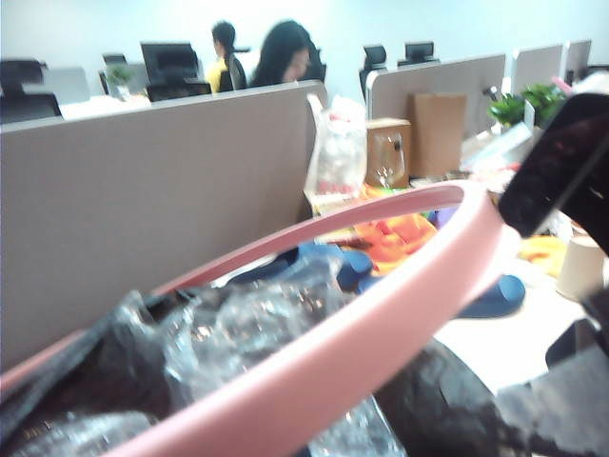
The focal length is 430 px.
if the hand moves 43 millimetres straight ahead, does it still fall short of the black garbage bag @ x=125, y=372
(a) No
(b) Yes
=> (b)
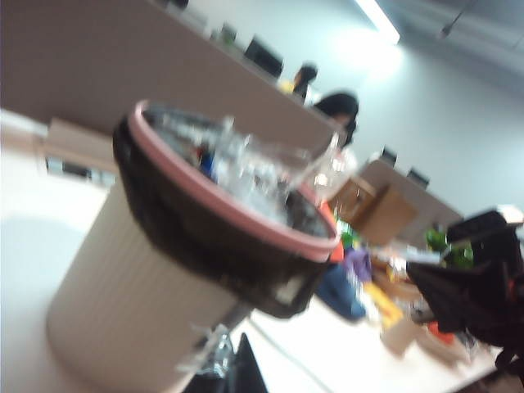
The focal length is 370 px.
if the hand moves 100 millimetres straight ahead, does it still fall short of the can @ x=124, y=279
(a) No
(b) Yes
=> (b)
